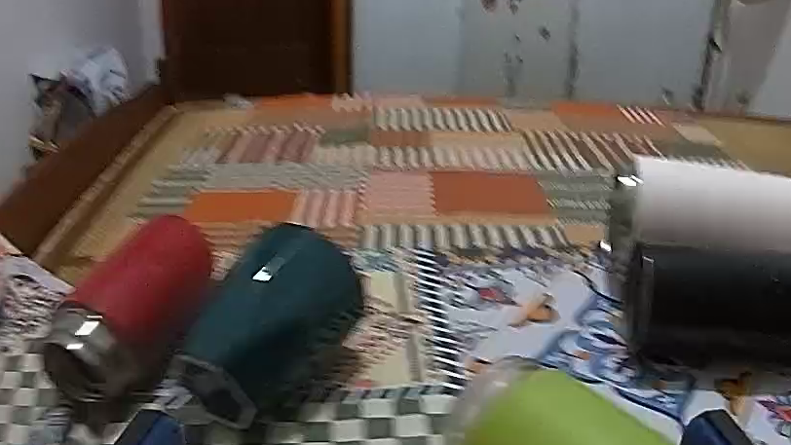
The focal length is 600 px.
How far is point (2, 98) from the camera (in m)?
1.370
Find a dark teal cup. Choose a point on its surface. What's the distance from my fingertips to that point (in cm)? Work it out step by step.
Where the fingertips would meet: pixel (433, 401), depth ≈ 13.1 cm
Dark teal cup: pixel (289, 296), depth ≈ 25.6 cm
Ahead = object depth − fingertip depth = 25.6 − 13.1 = 12.5 cm
Right of the fingertips ≈ -6.3 cm
Down from the fingertips ≈ -1.3 cm
Straight-line distance = √(ahead² + right² + down²) = √(12.5² + (-6.3)² + (-1.3)²) = 14.1 cm
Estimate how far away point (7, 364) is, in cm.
31.0
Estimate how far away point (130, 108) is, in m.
1.065
